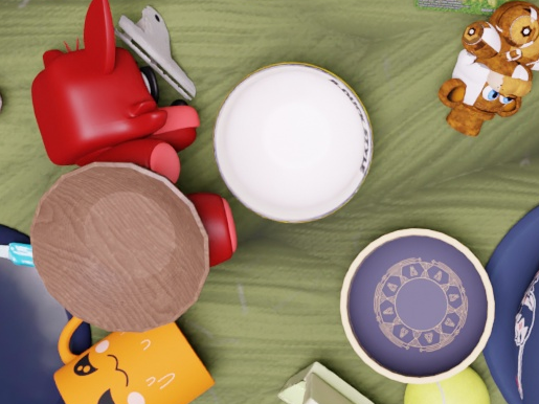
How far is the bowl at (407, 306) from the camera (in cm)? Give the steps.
Endpoints: (338, 305), (494, 305)
True size ≈ 11.9 cm
Size in pixels = 494 − 338 = 156 px
Focal length ≈ 960 px
Depth = focal length × true size / size in pixels = 960 × 11.9 / 156 = 73.2 cm
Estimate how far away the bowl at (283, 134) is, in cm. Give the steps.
Endpoints: (214, 143), (373, 143)
True size ≈ 12.0 cm
Size in pixels = 373 − 214 = 159 px
Depth = focal length × true size / size in pixels = 960 × 12.0 / 159 = 72.5 cm
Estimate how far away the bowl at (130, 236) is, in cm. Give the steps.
Endpoints: (31, 244), (209, 244)
True size ≈ 11.5 cm
Size in pixels = 209 − 31 = 178 px
Depth = focal length × true size / size in pixels = 960 × 11.5 / 178 = 62.0 cm
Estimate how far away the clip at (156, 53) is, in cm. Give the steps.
Endpoints: (120, 18), (195, 94)
True size ≈ 8.2 cm
Size in pixels = √((195 − 120)² + (94 − 18)²) = 107 px
Depth = focal length × true size / size in pixels = 960 × 8.2 / 107 = 73.6 cm
